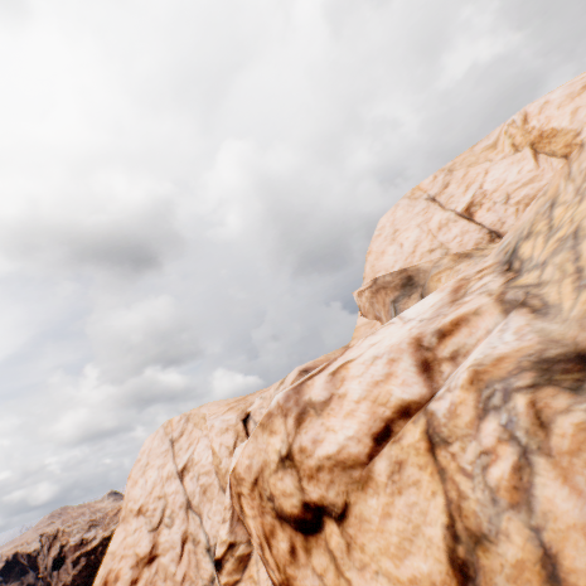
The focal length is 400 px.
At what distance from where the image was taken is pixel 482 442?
9641mm

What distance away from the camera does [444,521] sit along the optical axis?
10.1 metres

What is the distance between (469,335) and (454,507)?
4.47 m

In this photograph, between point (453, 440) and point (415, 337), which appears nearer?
point (453, 440)

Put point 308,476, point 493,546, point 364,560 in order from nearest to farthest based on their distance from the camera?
point 493,546
point 364,560
point 308,476

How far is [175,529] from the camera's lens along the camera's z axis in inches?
1618

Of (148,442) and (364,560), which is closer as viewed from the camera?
(364,560)

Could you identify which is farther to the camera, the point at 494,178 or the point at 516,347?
the point at 494,178

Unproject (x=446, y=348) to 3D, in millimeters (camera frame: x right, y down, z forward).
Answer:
(4360, 1596, 12197)

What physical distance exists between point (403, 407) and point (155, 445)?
44739mm

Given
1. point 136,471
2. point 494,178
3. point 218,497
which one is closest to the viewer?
point 494,178

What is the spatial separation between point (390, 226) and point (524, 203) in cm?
1227

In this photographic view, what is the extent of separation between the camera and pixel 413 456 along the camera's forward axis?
1091 centimetres

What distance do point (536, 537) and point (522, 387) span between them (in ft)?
9.25

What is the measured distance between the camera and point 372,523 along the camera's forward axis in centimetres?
1155

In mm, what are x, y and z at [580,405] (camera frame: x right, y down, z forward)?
(5502, 2167, 8484)

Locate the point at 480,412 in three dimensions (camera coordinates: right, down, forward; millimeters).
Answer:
(4217, 2727, 9761)

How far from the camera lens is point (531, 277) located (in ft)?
39.5

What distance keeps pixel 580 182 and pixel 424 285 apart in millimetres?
18695

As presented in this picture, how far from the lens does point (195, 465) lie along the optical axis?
42864 millimetres

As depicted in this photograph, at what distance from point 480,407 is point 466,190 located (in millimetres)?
29646

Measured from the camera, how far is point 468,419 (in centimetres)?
1000

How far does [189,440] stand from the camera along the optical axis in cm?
4597
